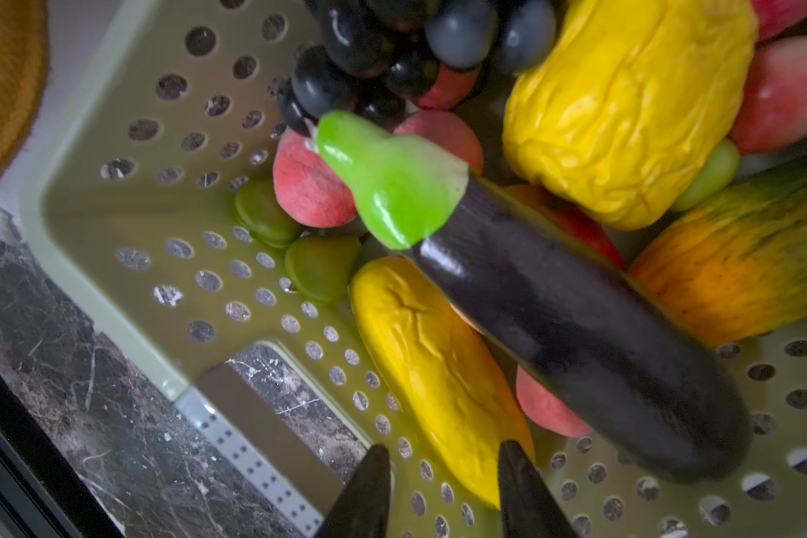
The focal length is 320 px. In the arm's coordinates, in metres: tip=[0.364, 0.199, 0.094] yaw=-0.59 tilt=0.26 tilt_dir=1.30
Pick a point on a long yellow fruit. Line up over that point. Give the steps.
Long yellow fruit: pixel (433, 371)
Where the gripper would land: (447, 390)
Offset right in the image ≈ -0.006 m
Offset up in the image ≈ 0.007 m
Image right, in the arm's axes = (cos(yaw), sin(yaw)) = (cos(-0.59), sin(-0.59)) = (0.831, -0.556)
Image up, in the arm's axes = (-sin(yaw), cos(yaw)) = (0.556, 0.831)
Move = offset right · image right + offset up · image up = -0.006 · (0.831, -0.556) + 0.007 · (0.556, 0.831) = (-0.001, 0.009) m
New position = tip + move = (0.364, 0.199) + (-0.001, 0.009) = (0.363, 0.208) m
Distance to move = √((-0.001)² + 0.009²) = 0.009 m
Lined up already (within 0.02 m)? 0.009 < 0.02, so yes
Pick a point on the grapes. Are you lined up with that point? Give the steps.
Grapes: pixel (412, 59)
Where the gripper would land: (447, 390)
Offset right in the image ≈ -0.009 m
Offset up in the image ≈ 0.106 m
Image right, in the arm's axes = (cos(yaw), sin(yaw)) = (cos(-0.59), sin(-0.59)) = (0.831, -0.556)
Image up, in the arm's axes = (-sin(yaw), cos(yaw)) = (0.556, 0.831)
Move = offset right · image right + offset up · image up = -0.009 · (0.831, -0.556) + 0.106 · (0.556, 0.831) = (0.051, 0.093) m
New position = tip + move = (0.364, 0.199) + (0.051, 0.093) = (0.415, 0.292) m
Distance to move = √(0.051² + 0.093²) = 0.106 m
Lined up (within 0.02 m)? 0.106 ≥ 0.02, so no
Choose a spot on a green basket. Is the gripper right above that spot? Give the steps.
Green basket: pixel (139, 273)
Where the gripper would land: (447, 390)
Offset right in the image ≈ -0.104 m
Offset up in the image ≈ 0.047 m
Image right, in the arm's axes = (cos(yaw), sin(yaw)) = (cos(-0.59), sin(-0.59)) = (0.831, -0.556)
Image up, in the arm's axes = (-sin(yaw), cos(yaw)) = (0.556, 0.831)
Move = offset right · image right + offset up · image up = -0.104 · (0.831, -0.556) + 0.047 · (0.556, 0.831) = (-0.060, 0.097) m
New position = tip + move = (0.364, 0.199) + (-0.060, 0.097) = (0.304, 0.296) m
Distance to move = √((-0.060)² + 0.097²) = 0.114 m
Lined up (within 0.02 m)? 0.114 ≥ 0.02, so no
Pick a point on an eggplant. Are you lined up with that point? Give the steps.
Eggplant: pixel (578, 331)
Where the gripper would land: (447, 390)
Offset right in the image ≈ 0.040 m
Offset up in the image ≈ 0.035 m
Image right, in the arm's axes = (cos(yaw), sin(yaw)) = (cos(-0.59), sin(-0.59)) = (0.831, -0.556)
Image up, in the arm's axes = (-sin(yaw), cos(yaw)) = (0.556, 0.831)
Move = offset right · image right + offset up · image up = 0.040 · (0.831, -0.556) + 0.035 · (0.556, 0.831) = (0.053, 0.007) m
New position = tip + move = (0.364, 0.199) + (0.053, 0.007) = (0.417, 0.206) m
Distance to move = √(0.053² + 0.007²) = 0.053 m
Lined up (within 0.02 m)? 0.053 ≥ 0.02, so no
